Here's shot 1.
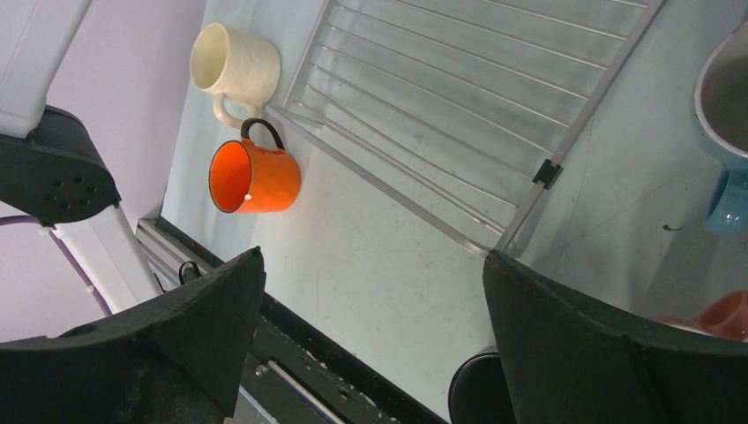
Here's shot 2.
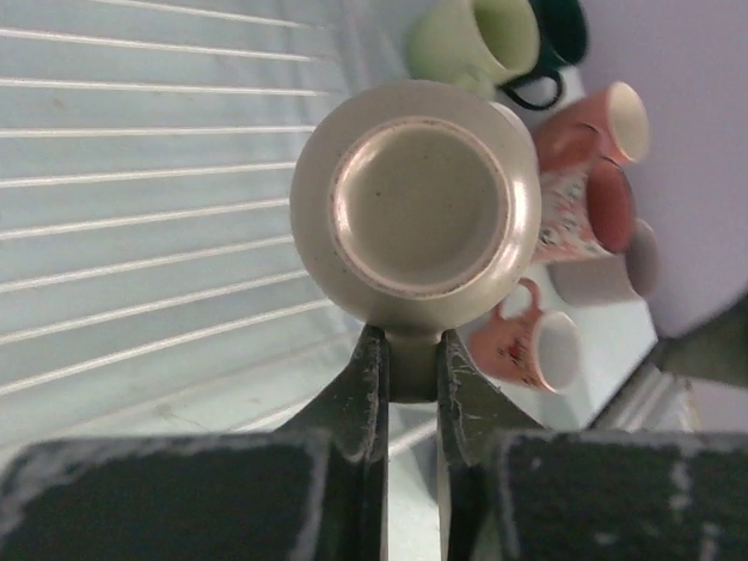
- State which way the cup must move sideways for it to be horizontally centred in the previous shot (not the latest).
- right
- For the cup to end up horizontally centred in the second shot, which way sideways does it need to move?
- left
